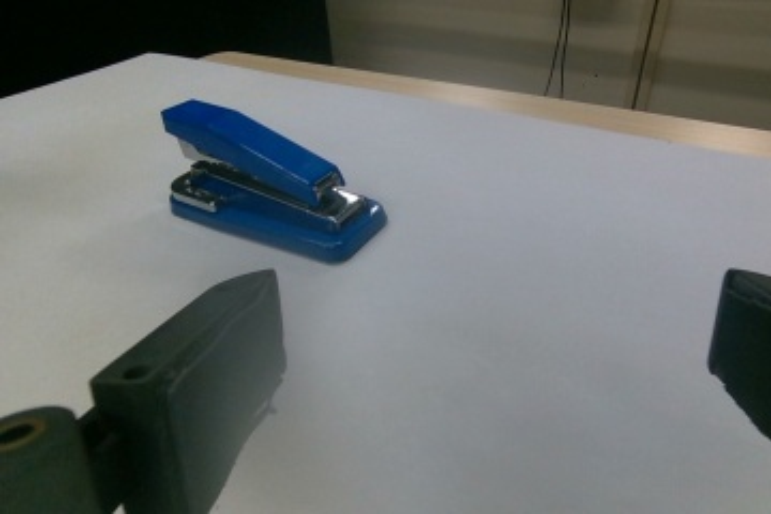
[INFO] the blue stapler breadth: 6 cm.
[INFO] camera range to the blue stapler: 26 cm.
